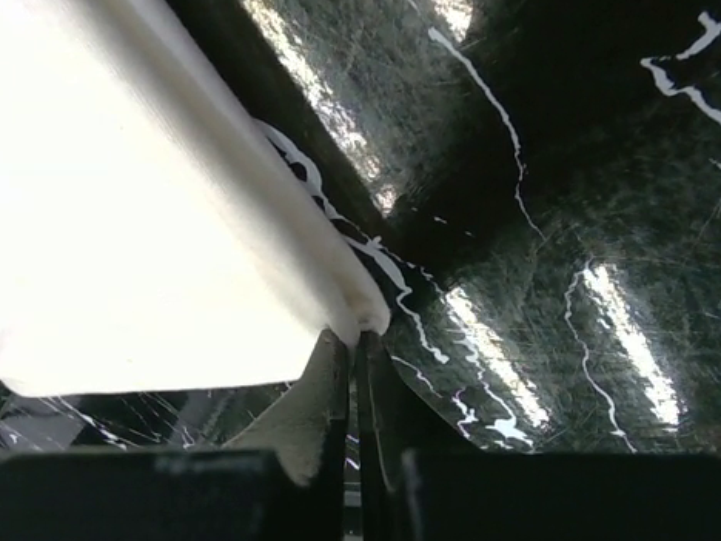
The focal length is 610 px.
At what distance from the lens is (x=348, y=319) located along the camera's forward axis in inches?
5.58

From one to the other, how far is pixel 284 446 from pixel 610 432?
0.323ft

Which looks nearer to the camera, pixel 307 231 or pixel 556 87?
pixel 556 87

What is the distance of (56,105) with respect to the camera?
5.11 inches

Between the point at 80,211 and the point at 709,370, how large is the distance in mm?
150

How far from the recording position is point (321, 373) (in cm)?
11.4

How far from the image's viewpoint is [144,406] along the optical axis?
0.257m

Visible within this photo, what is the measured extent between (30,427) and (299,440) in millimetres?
340

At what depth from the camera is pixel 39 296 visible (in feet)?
0.644

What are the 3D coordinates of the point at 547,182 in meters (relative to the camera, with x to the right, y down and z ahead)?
(0.033, -0.015, 0.105)

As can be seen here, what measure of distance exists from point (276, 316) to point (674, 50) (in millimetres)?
103

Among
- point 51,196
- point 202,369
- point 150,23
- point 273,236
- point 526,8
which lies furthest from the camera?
point 202,369

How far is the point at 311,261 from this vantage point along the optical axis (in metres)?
0.132

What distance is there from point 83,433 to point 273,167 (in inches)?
10.27

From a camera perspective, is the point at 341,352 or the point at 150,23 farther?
the point at 341,352

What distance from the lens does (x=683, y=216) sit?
0.325 feet

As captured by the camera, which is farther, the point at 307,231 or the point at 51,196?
the point at 51,196

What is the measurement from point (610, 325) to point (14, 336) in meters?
0.214

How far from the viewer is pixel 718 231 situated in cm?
9.9

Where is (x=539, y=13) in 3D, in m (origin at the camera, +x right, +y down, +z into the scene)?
(0.026, -0.037, 0.086)

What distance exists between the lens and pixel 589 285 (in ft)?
0.385

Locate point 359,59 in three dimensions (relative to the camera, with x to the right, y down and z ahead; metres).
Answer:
(0.000, -0.036, 0.102)

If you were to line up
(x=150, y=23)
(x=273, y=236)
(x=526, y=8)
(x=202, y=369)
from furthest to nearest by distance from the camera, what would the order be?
(x=202, y=369) > (x=273, y=236) > (x=150, y=23) > (x=526, y=8)
